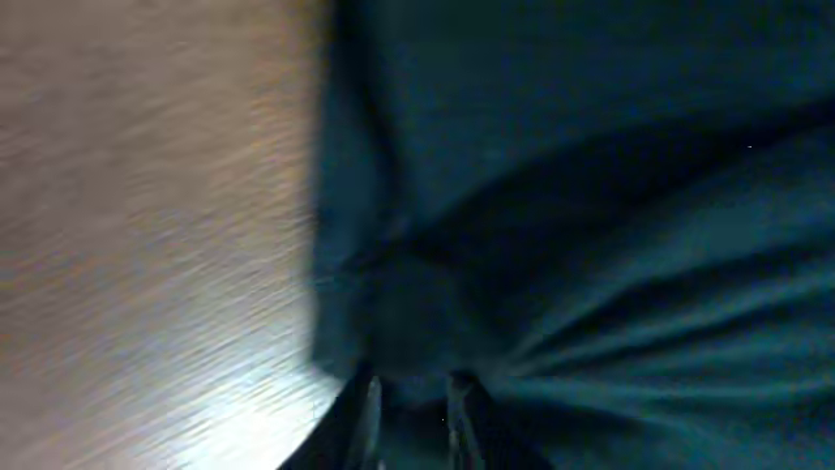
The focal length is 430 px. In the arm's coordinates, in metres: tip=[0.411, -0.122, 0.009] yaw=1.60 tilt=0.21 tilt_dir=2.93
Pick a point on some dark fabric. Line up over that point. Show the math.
Dark fabric: at (576, 248)
Going straight down, the gripper lands at: (412, 354)
Offset right in the picture: about 0.042 m
Offset up in the picture: about 0.027 m
Picture right, in the arm's axes = (cos(yaw), sin(yaw)) = (cos(1.60), sin(1.60)) = (-0.029, 1.000)
Picture up, in the arm's axes = (-sin(yaw), cos(yaw)) = (-1.000, -0.029)
Move = offset right * picture right + offset up * picture up = 0.042 * (-0.029, 1.000) + 0.027 * (-1.000, -0.029) = (-0.028, 0.041) m
Target = tip + move = (0.411, -0.122) + (-0.028, 0.041) = (0.383, -0.081) m
Length of the move = sqrt((-0.028)^2 + 0.041^2) = 0.050 m
Lined up before moving (within 0.02 m)? 0.050 >= 0.02, so no
